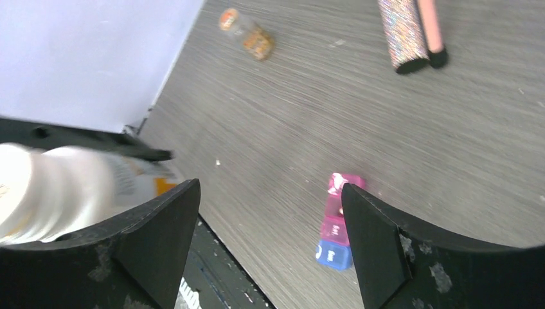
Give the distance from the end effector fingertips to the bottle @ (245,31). 37.9 cm.
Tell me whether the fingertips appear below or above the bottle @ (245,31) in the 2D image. Below.
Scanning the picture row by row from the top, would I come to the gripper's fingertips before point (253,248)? Yes.
